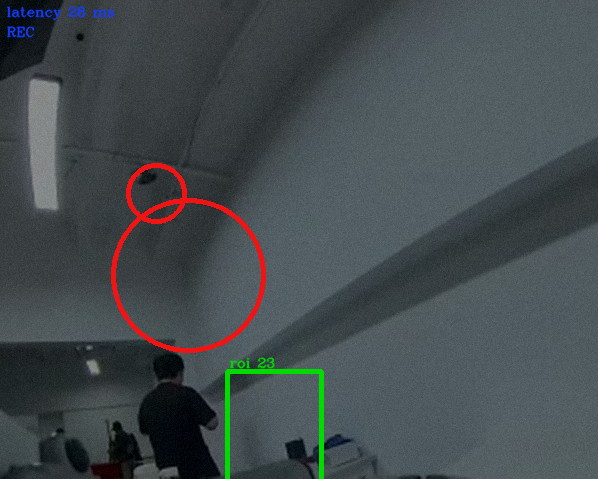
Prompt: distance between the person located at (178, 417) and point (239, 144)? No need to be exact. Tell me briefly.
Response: Looks like 7 feet.

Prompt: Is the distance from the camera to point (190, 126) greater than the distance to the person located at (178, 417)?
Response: yes

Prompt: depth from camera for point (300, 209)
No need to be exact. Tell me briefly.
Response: Depth: 6 feet.

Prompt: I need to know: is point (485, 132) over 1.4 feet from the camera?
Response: yes

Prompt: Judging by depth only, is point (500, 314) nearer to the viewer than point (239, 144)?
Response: yes

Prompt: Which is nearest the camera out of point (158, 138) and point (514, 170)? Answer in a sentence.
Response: Point (514, 170) is closer to the camera.

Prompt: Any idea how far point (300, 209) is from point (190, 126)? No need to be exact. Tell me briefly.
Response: Estimated: 5 feet.

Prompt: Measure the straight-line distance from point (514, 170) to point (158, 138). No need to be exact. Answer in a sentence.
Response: The distance is about 9 feet.

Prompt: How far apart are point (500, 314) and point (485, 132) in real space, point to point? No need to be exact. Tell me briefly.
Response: Straight line: 2 feet.

